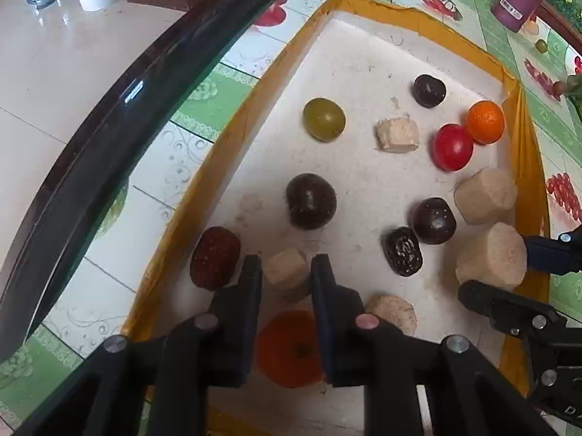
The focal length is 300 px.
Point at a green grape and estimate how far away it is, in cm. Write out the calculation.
Position in the image: (324, 119)
Edge pixels: (306, 103), (339, 135)
Size in pixels = √((339 - 306)² + (135 - 103)²) = 46 px
Actual size ≈ 2.6 cm
Distance from the camera = focal length × actual size / size in pixels = 300 × 2.6 / 46 = 17.0 cm
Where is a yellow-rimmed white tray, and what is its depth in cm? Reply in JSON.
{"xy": [526, 124], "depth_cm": 17.8}
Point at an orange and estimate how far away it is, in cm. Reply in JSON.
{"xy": [289, 348], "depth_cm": 10.6}
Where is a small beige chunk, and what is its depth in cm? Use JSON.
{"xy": [287, 271], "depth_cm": 11.6}
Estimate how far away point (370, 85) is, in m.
0.21
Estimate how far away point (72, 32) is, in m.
1.17
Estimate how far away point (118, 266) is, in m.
0.13
